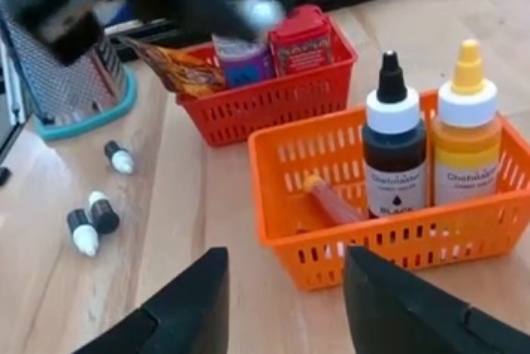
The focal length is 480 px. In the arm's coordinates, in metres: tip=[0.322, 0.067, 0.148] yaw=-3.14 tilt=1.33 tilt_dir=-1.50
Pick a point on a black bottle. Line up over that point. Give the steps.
Black bottle: pixel (393, 136)
Going straight down, the gripper lands: below the picture
Gap right in the picture ≈ 0.055 m
Gap up in the picture ≈ 0.143 m
Picture right, in the arm's axes = (cos(yaw), sin(yaw)) = (cos(-3.14), sin(-3.14)) = (-1.000, -0.002)
Picture up, in the arm's axes = (-sin(yaw), cos(yaw)) = (0.002, -1.000)
Move = gap right * picture right + gap up * picture up = 0.055 * (-1.000, -0.002) + 0.143 * (0.002, -1.000) = (-0.055, -0.143) m
Goal = tip + move = (0.322, 0.067) + (-0.055, -0.143) = (0.267, -0.076) m
Distance to move = sqrt((-0.055)^2 + (-0.143)^2) = 0.153 m
Lined up before moving (within 0.02 m)? 0.153 >= 0.02, so no
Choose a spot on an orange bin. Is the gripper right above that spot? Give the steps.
Orange bin: pixel (403, 236)
Going straight down, the gripper lands: below the picture
Gap right in the picture ≈ 0.049 m
Gap up in the picture ≈ 0.114 m
Picture right, in the arm's axes = (cos(yaw), sin(yaw)) = (cos(-3.14), sin(-3.14)) = (-1.000, -0.002)
Picture up, in the arm's axes = (-sin(yaw), cos(yaw)) = (0.002, -1.000)
Move = gap right * picture right + gap up * picture up = 0.049 * (-1.000, -0.002) + 0.114 * (0.002, -1.000) = (-0.049, -0.114) m
Goal = tip + move = (0.322, 0.067) + (-0.049, -0.114) = (0.273, -0.047) m
Distance to move = sqrt((-0.049)^2 + (-0.114)^2) = 0.124 m
Lined up (within 0.02 m)? 0.124 >= 0.02, so no
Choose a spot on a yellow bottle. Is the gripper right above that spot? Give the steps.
Yellow bottle: pixel (465, 121)
Going straight down, the gripper lands: below the picture
Gap right in the picture ≈ 0.089 m
Gap up in the picture ≈ 0.137 m
Picture right, in the arm's axes = (cos(yaw), sin(yaw)) = (cos(-3.14), sin(-3.14)) = (-1.000, -0.002)
Picture up, in the arm's axes = (-sin(yaw), cos(yaw)) = (0.002, -1.000)
Move = gap right * picture right + gap up * picture up = 0.089 * (-1.000, -0.002) + 0.137 * (0.002, -1.000) = (-0.089, -0.137) m
Goal = tip + move = (0.322, 0.067) + (-0.089, -0.137) = (0.233, -0.070) m
Distance to move = sqrt((-0.089)^2 + (-0.137)^2) = 0.163 m
Lined up (within 0.02 m)? 0.163 >= 0.02, so no
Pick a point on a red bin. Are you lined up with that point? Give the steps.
Red bin: pixel (259, 91)
Going straight down, the gripper lands: below the picture
Gap right in the picture ≈ -0.019 m
Gap up in the picture ≈ 0.292 m
Picture right, in the arm's axes = (cos(yaw), sin(yaw)) = (cos(-3.14), sin(-3.14)) = (-1.000, -0.002)
Picture up, in the arm's axes = (-sin(yaw), cos(yaw)) = (0.002, -1.000)
Move = gap right * picture right + gap up * picture up = -0.019 * (-1.000, -0.002) + 0.292 * (0.002, -1.000) = (0.020, -0.292) m
Goal = tip + move = (0.322, 0.067) + (0.020, -0.292) = (0.342, -0.225) m
Distance to move = sqrt(0.020^2 + (-0.292)^2) = 0.293 m
Lined up (within 0.02 m)? 0.293 >= 0.02, so no
